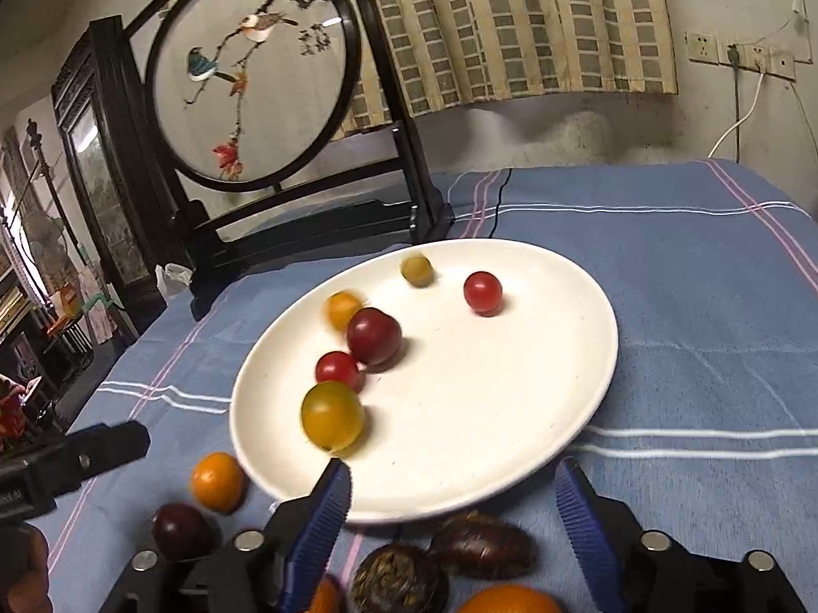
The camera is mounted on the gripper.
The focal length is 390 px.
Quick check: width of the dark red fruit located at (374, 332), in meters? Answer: Something like 0.037 m.
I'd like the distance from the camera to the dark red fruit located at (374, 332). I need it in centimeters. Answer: About 24.9 cm from the camera.
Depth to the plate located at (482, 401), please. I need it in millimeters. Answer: I'd say 228 mm.
